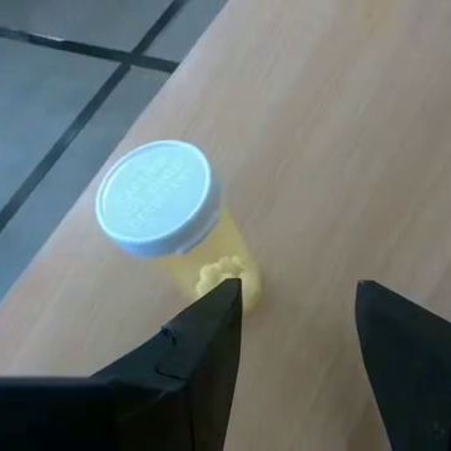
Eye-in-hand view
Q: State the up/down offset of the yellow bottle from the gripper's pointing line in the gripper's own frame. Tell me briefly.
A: Around 2.9 centimeters up, I think.
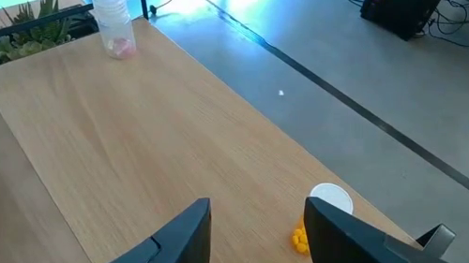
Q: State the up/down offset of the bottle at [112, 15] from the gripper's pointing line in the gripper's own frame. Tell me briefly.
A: Around 8.3 centimeters up, I think.
